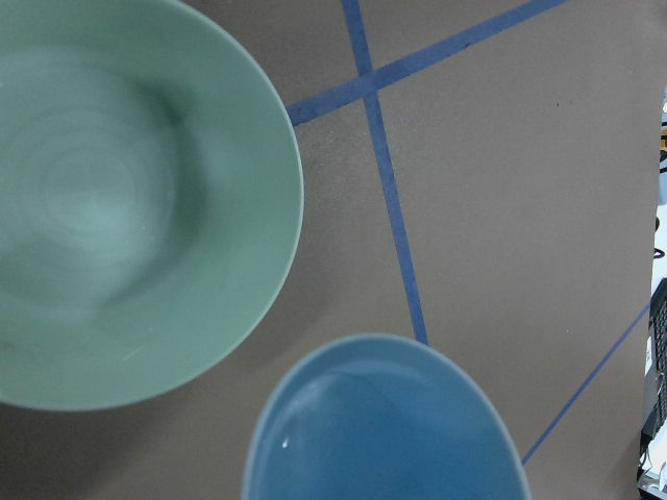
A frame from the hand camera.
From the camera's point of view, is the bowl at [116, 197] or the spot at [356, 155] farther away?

the spot at [356, 155]

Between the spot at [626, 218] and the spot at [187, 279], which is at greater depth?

the spot at [626, 218]

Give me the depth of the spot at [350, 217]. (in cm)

about 25.1 cm

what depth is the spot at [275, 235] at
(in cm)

about 17.5 cm

